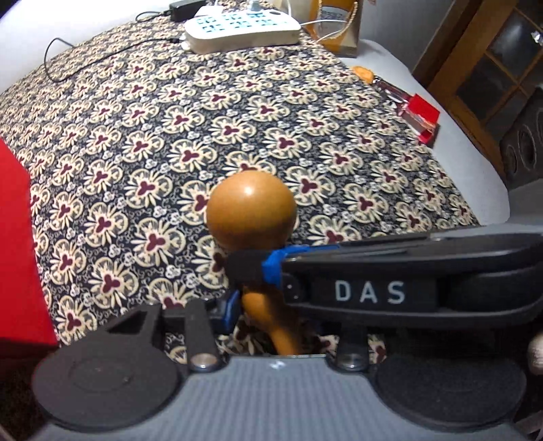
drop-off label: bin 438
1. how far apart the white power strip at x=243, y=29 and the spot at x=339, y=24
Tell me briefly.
Best guess: 347 mm.
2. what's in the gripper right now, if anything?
It's holding an orange-brown object with a rounded top and a narrower lower part.
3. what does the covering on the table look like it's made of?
It looks like printed fabric or a similar sheet material.
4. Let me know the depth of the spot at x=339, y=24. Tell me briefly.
It's roughly 454 mm from the lens.
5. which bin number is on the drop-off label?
bin 438
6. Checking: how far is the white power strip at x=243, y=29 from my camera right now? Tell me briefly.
267 mm or so.
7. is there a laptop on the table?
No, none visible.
